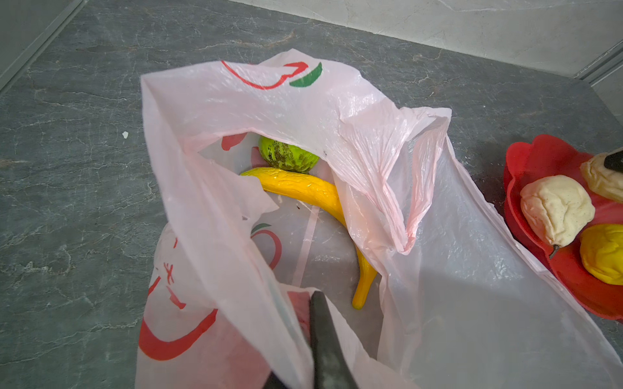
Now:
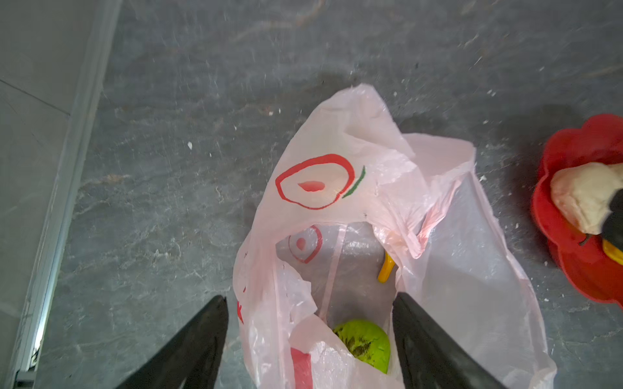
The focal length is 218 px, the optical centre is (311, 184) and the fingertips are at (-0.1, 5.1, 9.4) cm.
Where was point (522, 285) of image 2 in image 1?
[543, 277]
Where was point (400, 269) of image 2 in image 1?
[384, 280]
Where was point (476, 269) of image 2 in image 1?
[480, 271]
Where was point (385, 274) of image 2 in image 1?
[362, 295]
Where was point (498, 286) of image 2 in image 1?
[512, 289]
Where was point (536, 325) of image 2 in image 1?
[586, 331]
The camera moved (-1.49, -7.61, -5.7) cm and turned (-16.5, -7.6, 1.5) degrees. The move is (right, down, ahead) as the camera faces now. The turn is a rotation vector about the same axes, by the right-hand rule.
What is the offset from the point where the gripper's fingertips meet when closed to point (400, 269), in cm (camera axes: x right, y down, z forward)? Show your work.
Match in image 1: (384, 280)
Lens distortion: small
Corrected for the turn = (384, 280) rotated by (16.5, 7.6, -1.5) degrees = (412, 213)
Disparity in y = 213 - 269 = -56 px
Pixels from centre = 213 - 184 = 29 px
Depth = (focal length · move down - pixels from centre · move ahead) / disparity = (218 · (-7.61) - 29 · (-5.7)) / (-56) = (-1658.98 - (-165.3)) / (-56) = -1493.68 / (-56) = 26.7 cm
Right of the camera ≈ 11.0 cm
Down from the camera ≈ 9.8 cm
From the fingertips = (right, down, depth) - fingertips = (11.0, 9.8, 26.7) - (-0.1, 5.1, 9.4) = (11.1, 4.7, 17.3) cm
Between the fingers? no
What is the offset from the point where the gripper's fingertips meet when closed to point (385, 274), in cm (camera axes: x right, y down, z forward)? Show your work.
Match in image 1: (362, 295)
Lens distortion: small
Corrected for the turn = (362, 295) rotated by (16.5, 7.6, -1.5) degrees = (389, 225)
Disparity in y = 225 - 274 = -49 px
Pixels from centre = 225 - 184 = 41 px
Depth = (focal length · move down - pixels from centre · move ahead) / disparity = (218 · (-7.61) - 41 · (-5.7)) / (-49) = (-1658.98 - (-233.7)) / (-49) = -1425.28 / (-49) = 29.1 cm
Right of the camera ≈ 10.0 cm
Down from the camera ≈ 11.2 cm
From the fingertips = (right, down, depth) - fingertips = (10.0, 11.2, 29.1) - (-0.1, 5.1, 9.4) = (10.1, 6.1, 19.7) cm
Between the fingers? no
